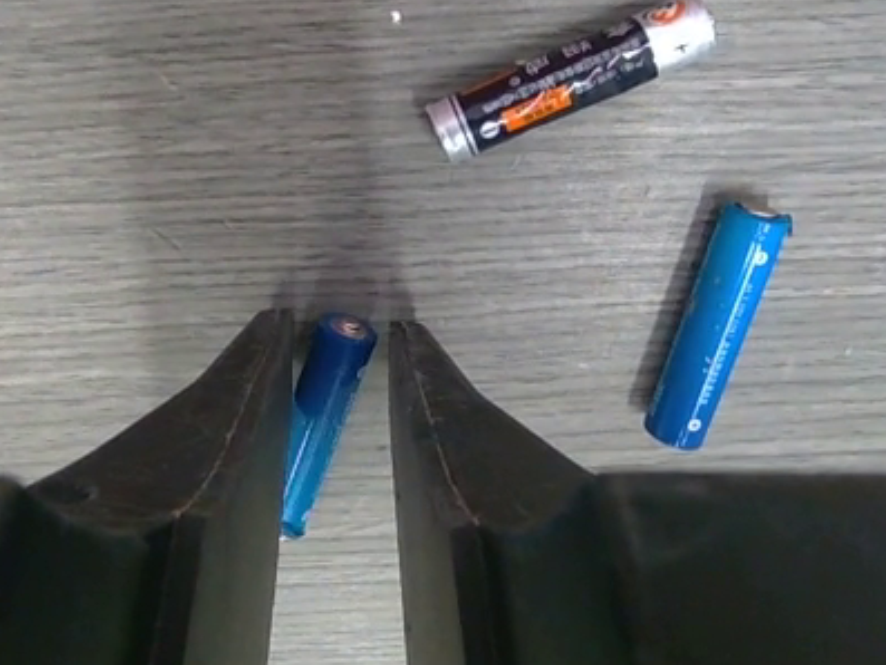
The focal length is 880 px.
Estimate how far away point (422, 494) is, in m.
0.077
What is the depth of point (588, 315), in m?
0.150
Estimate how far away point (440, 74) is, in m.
0.136
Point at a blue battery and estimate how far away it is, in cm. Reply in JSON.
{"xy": [748, 237], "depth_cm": 13.6}
